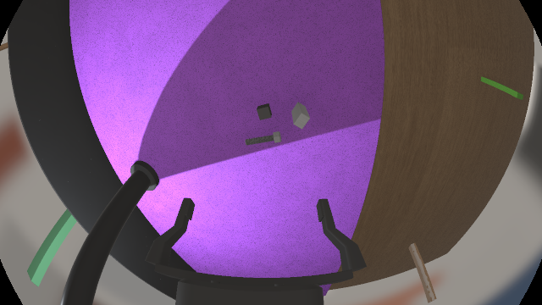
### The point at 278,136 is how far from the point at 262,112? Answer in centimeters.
5.2

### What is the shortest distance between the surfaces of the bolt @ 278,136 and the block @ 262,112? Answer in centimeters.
3.1

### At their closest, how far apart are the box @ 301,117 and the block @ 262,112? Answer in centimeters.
3.4

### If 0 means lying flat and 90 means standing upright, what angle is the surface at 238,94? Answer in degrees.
0

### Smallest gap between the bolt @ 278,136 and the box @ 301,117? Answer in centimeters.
4.1

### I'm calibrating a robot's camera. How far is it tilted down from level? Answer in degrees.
58

